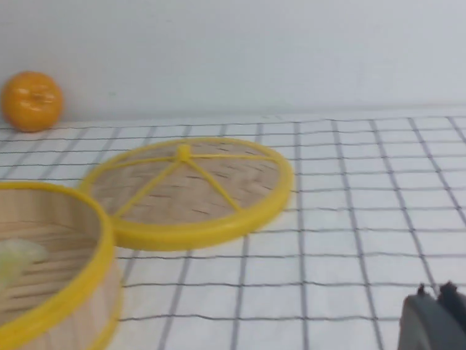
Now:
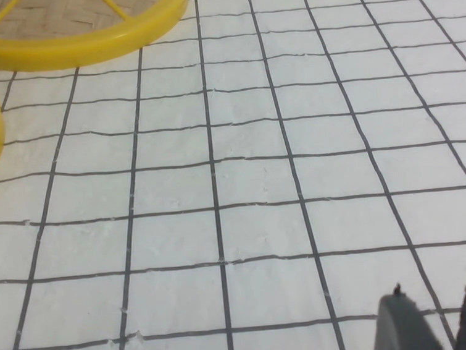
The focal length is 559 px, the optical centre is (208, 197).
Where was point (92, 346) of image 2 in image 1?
out of view
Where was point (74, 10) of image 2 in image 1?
[191, 200]
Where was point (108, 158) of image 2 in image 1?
[210, 343]
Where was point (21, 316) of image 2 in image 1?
out of view
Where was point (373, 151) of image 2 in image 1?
out of view
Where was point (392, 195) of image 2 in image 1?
out of view
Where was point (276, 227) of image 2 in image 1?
out of view
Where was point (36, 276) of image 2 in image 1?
out of view
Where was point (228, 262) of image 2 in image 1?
out of view
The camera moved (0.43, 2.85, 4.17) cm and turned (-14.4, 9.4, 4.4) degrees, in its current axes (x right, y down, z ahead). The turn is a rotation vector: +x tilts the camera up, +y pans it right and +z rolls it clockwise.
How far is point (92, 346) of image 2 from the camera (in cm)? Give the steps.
Same point in image 1: out of view, so can't triangulate
Depth by eye ~ 25.4 cm
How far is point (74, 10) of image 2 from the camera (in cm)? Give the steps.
Same point in image 1: (191, 200)
Lens distortion: small
With the camera's turn undone = (191, 200) rotated by (14.4, -9.4, -4.4) degrees = (90, 60)
Shift in y = 60 - 10 = 50 px
Pixels from centre = 60 - 197 = -137 px
Depth = (focal length * move down - pixels from centre * move ahead) / shift = (559 * 2.85 - (-137) * 4.17) / 50 = (1593.15 - (-571.29)) / 50 = 2164.44 / 50 = 43.3 cm
